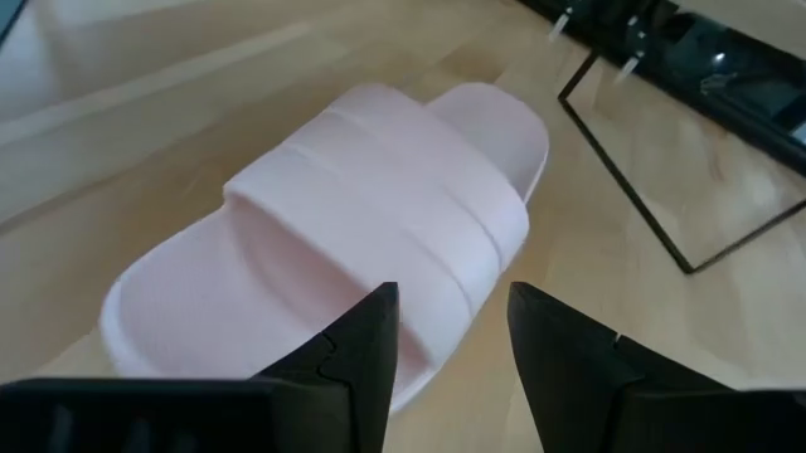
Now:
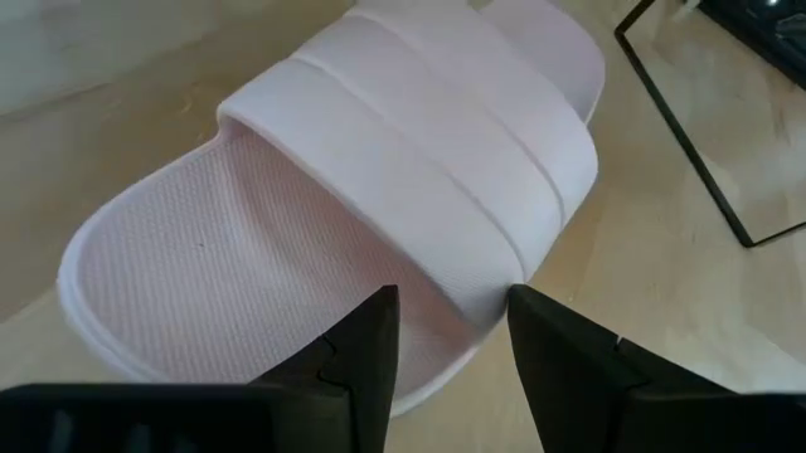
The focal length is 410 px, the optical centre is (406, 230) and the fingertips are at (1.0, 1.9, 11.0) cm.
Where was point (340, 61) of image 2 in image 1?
[320, 147]
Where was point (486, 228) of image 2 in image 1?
[440, 275]
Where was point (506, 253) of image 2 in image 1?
[457, 295]
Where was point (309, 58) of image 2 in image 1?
[297, 147]
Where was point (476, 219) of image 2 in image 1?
[432, 269]
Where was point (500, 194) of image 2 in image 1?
[451, 247]
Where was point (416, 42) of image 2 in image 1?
[378, 133]
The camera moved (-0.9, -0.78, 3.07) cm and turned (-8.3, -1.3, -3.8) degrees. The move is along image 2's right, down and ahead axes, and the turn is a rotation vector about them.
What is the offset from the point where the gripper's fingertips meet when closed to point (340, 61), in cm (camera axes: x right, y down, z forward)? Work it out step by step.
Same point in image 1: (320, 147)
Lens distortion: small, but there's too little parallax to triangulate reliably
Depth by eye ≈ 10.2 cm
Right of the camera = (x − centre x) × depth / focal length = (340 − 406) × 10.2 / 410 = -1.6 cm
Down from the camera = (y − centre y) × depth / focal length = (61 − 230) × 10.2 / 410 = -4.2 cm
Offset = (right, down, depth) − fingertips = (-1.6, -4.2, 10.2) − (1.0, 1.9, 11.0) = (-2.6, -6.1, -0.8) cm
If I closed now, would that point be between the fingertips? no
